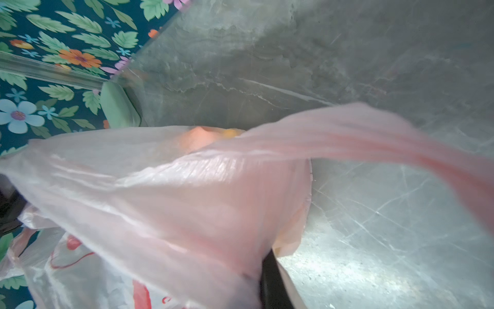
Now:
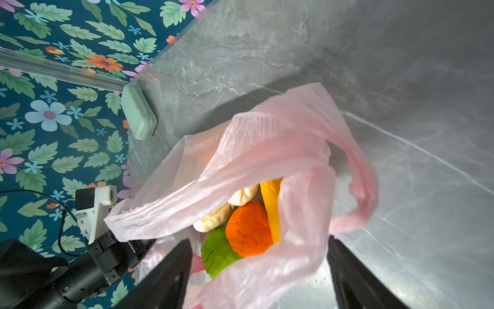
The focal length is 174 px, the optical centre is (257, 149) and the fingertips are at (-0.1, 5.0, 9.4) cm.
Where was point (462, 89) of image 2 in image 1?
[450, 79]
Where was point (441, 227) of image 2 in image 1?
[433, 217]
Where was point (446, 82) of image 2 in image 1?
[435, 72]
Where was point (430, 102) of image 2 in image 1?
[419, 93]
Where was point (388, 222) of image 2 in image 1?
[381, 214]
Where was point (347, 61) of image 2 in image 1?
[337, 53]
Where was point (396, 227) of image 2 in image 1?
[389, 219]
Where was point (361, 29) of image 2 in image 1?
[351, 20]
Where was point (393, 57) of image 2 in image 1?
[383, 48]
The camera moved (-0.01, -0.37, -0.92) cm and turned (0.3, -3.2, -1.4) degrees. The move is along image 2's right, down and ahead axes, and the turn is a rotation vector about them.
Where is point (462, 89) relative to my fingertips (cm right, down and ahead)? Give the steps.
Same point in image 1: (450, 79)
Lens distortion: small, but non-square pixels can throw off triangulation
Depth by eye ≈ 15.0 cm
Right of the camera ≈ 17.8 cm
Down from the camera ≈ -4.9 cm
From the fingertips = (right, down, depth) - fingertips = (17.8, -4.9, 15.0) - (-0.1, 5.0, 9.4) = (17.9, -9.9, 5.6) cm
Between the fingers? no
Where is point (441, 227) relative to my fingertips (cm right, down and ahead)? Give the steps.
Same point in image 1: (433, 217)
Lens distortion: small
Corrected for the turn = (433, 217) rotated by (-0.3, 3.2, 1.4) degrees = (452, 227)
Disparity in x = 452 - 441 = 11 px
Pixels from centre = 452 - 257 = 195 px
Depth = (focal length × move right - pixels from centre × move ahead) / disparity = (174 × (-0.01) - 195 × (-0.92)) / 11 = (-1.74 - (-179.4)) / 11 = 177.66 / 11 = 16.2 cm
Right of the camera ≈ 17.2 cm
Down from the camera ≈ 6.9 cm
From the fingertips = (right, down, depth) - fingertips = (17.2, 6.9, 16.2) - (-0.1, 5.0, 9.4) = (17.3, 1.9, 6.8) cm
Between the fingers? no
